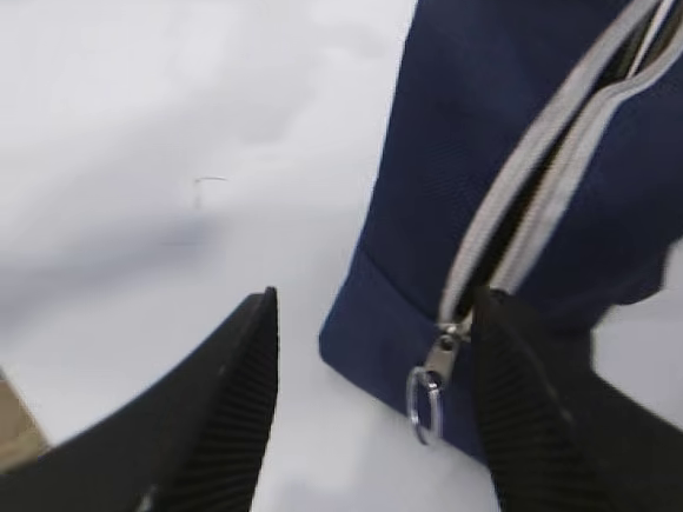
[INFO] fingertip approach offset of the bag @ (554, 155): 2 in
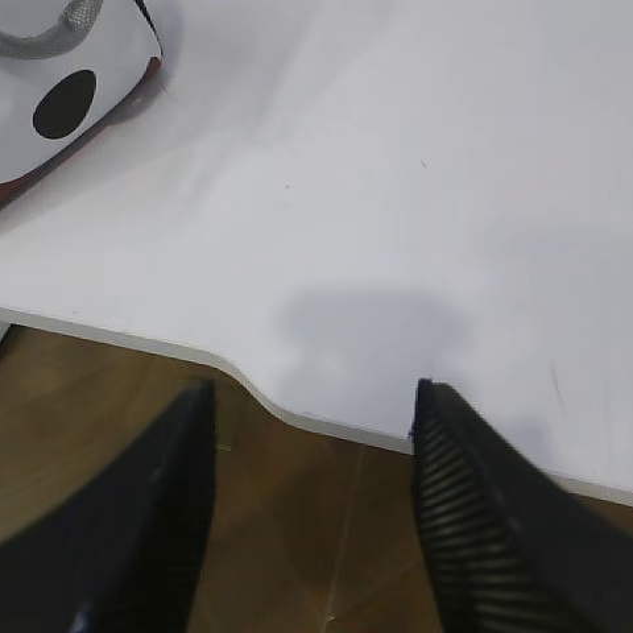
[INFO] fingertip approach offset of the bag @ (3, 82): 11 in
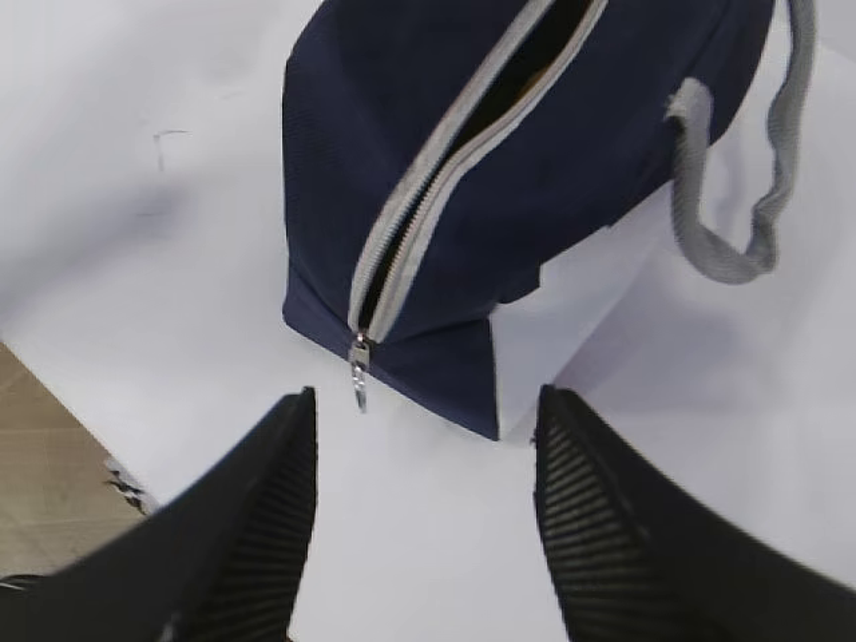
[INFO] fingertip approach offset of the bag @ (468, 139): 4 in
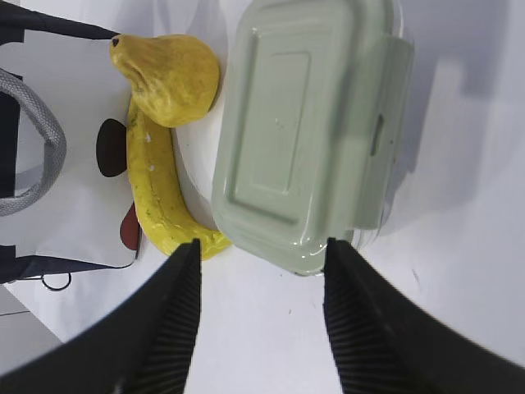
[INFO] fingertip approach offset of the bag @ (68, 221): 9 in
